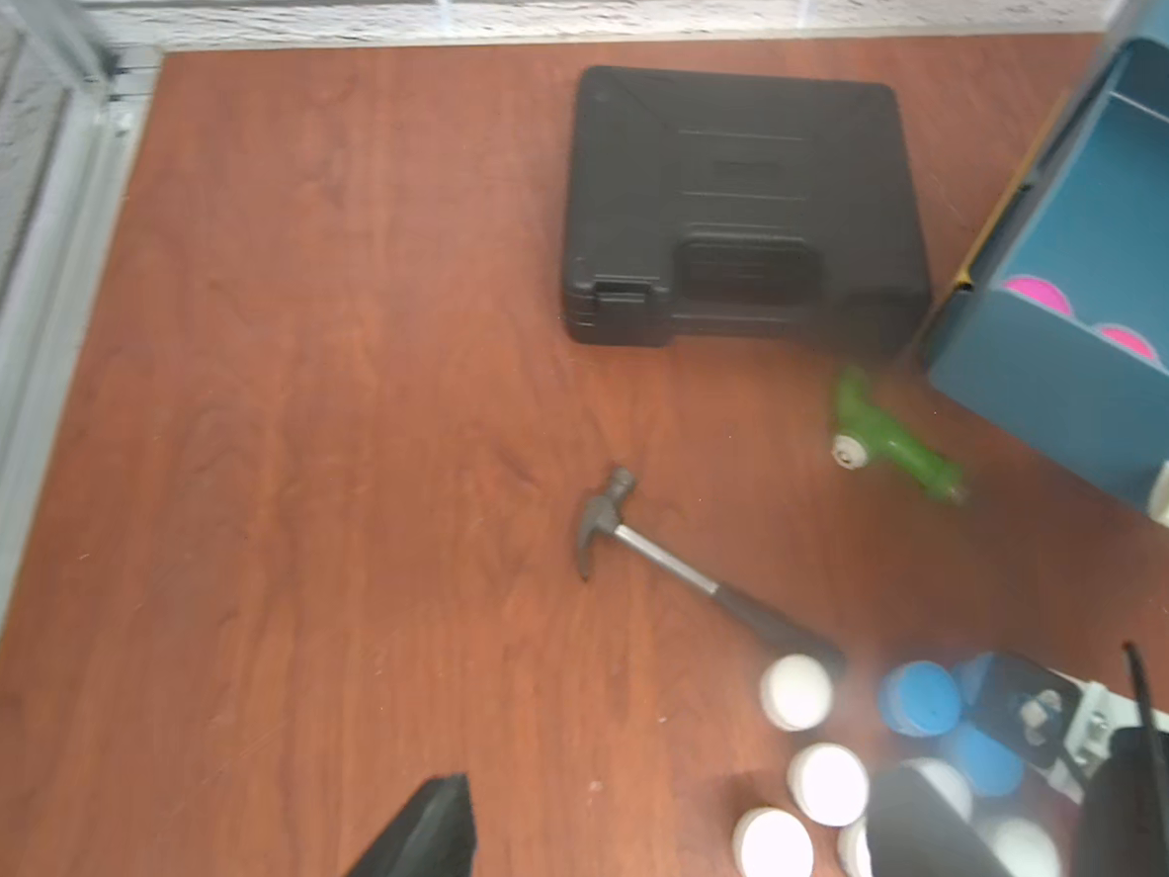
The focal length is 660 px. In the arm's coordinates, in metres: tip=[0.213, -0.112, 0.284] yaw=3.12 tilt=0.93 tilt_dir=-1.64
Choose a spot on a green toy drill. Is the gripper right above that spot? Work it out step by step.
Green toy drill: pixel (883, 447)
Going straight down, the gripper lands at: (639, 774)
Gap right in the picture ≈ 0.147 m
Gap up in the picture ≈ 0.169 m
Picture right, in the arm's axes = (cos(yaw), sin(yaw)) = (cos(3.12), sin(3.12)) = (-1.000, 0.022)
Picture up, in the arm's axes = (-sin(yaw), cos(yaw)) = (-0.022, -1.000)
Move = gap right × picture right + gap up × picture up = 0.147 × (-1.000, 0.022) + 0.169 × (-0.022, -1.000) = (-0.151, -0.166) m
New position = tip + move = (0.213, -0.112) + (-0.151, -0.166) = (0.062, -0.278) m
Distance to move = √((-0.151)² + (-0.166)²) = 0.224 m
Lined up (within 0.02 m)? 0.224 ≥ 0.02, so no
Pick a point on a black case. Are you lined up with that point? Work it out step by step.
Black case: pixel (743, 207)
Going straight down, the gripper lands at: (639, 774)
Gap right in the picture ≈ 0.058 m
Gap up in the picture ≈ 0.301 m
Picture right, in the arm's axes = (cos(yaw), sin(yaw)) = (cos(3.12), sin(3.12)) = (-1.000, 0.022)
Picture up, in the arm's axes = (-sin(yaw), cos(yaw)) = (-0.022, -1.000)
Move = gap right × picture right + gap up × picture up = 0.058 × (-1.000, 0.022) + 0.301 × (-0.022, -1.000) = (-0.065, -0.300) m
New position = tip + move = (0.213, -0.112) + (-0.065, -0.300) = (0.148, -0.412) m
Distance to move = √((-0.065)² + (-0.300)²) = 0.307 m
Lined up (within 0.02 m)? 0.307 ≥ 0.02, so no
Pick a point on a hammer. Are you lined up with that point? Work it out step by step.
Hammer: pixel (666, 556)
Going straight down, the gripper lands at: (639, 774)
Gap right in the picture ≈ 0.013 m
Gap up in the picture ≈ 0.106 m
Picture right, in the arm's axes = (cos(yaw), sin(yaw)) = (cos(3.12), sin(3.12)) = (-1.000, 0.022)
Picture up, in the arm's axes = (-sin(yaw), cos(yaw)) = (-0.022, -1.000)
Move = gap right × picture right + gap up × picture up = 0.013 × (-1.000, 0.022) + 0.106 × (-0.022, -1.000) = (-0.015, -0.106) m
New position = tip + move = (0.213, -0.112) + (-0.015, -0.106) = (0.198, -0.218) m
Distance to move = √((-0.015)² + (-0.106)²) = 0.107 m
Lined up (within 0.02 m)? 0.107 ≥ 0.02, so no
